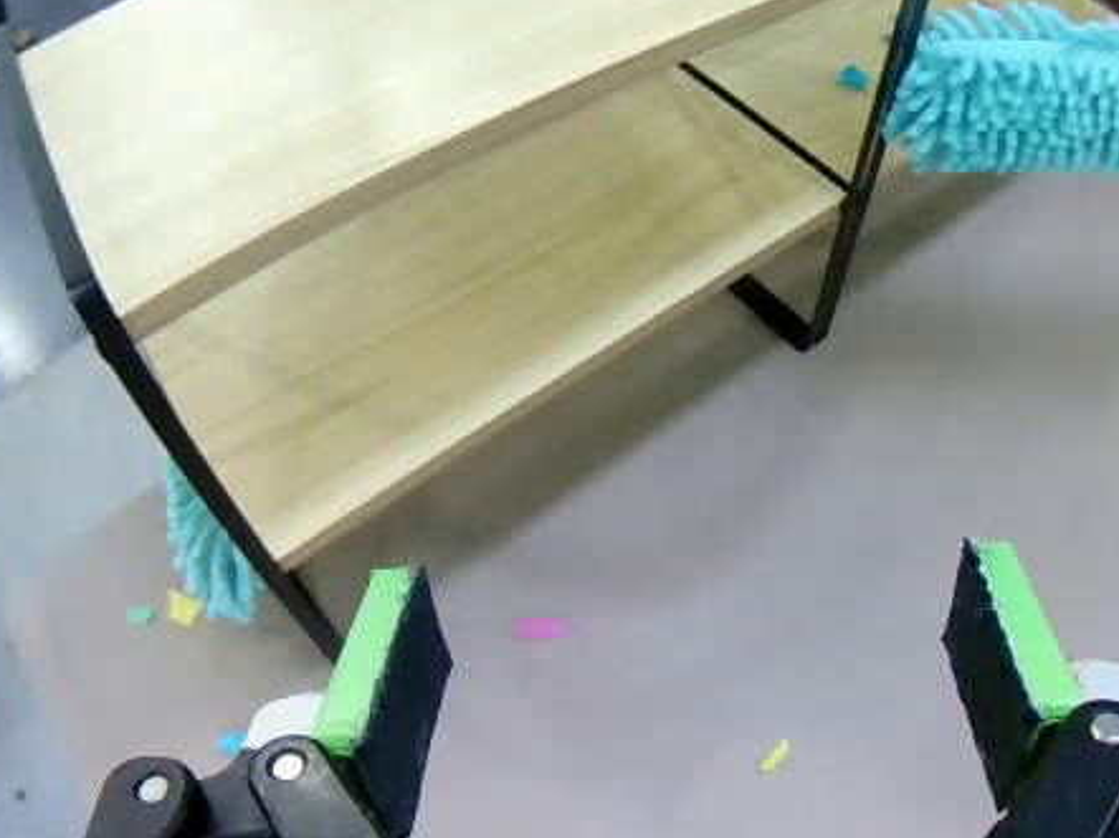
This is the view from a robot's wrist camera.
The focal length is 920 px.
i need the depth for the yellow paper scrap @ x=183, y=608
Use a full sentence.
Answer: The scene depth at the yellow paper scrap @ x=183, y=608 is 20.5 inches.
